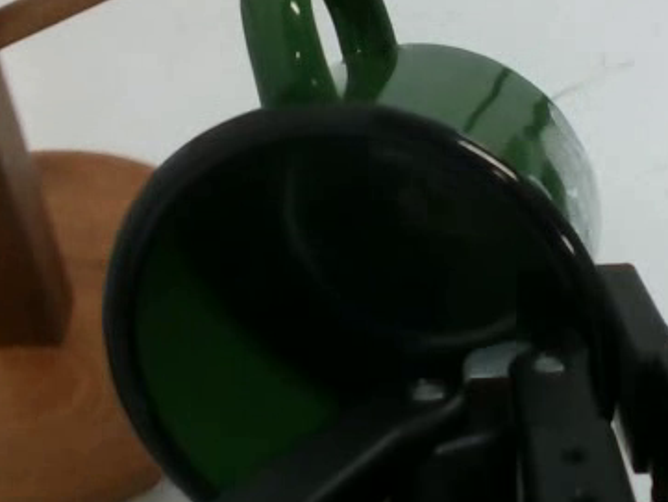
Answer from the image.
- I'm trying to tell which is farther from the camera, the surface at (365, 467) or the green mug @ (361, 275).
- That's the green mug @ (361, 275).
